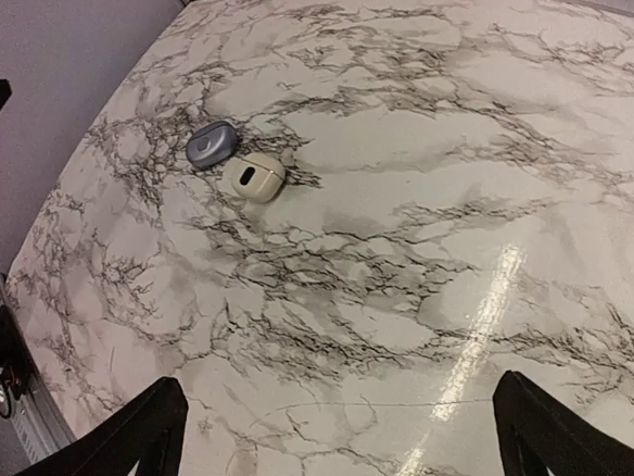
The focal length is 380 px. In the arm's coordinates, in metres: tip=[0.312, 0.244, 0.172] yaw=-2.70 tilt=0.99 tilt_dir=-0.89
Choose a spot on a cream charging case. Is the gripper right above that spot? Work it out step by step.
Cream charging case: pixel (258, 172)
Spot straight below the gripper: (422, 397)
Gap right in the image ≈ -0.130 m
Gap up in the image ≈ 0.198 m
Image right, in the arm's axes = (cos(yaw), sin(yaw)) = (cos(-2.70), sin(-2.70)) = (-0.904, -0.427)
Image up, in the arm's axes = (-sin(yaw), cos(yaw)) = (0.427, -0.904)
Move = gap right × image right + gap up × image up = -0.130 × (-0.904, -0.427) + 0.198 × (0.427, -0.904) = (0.202, -0.123) m
Goal = tip + move = (0.312, 0.244) + (0.202, -0.123) = (0.514, 0.121) m
Distance to move = √(0.202² + (-0.123)²) = 0.237 m
Lined up (within 0.02 m)? 0.237 ≥ 0.02, so no
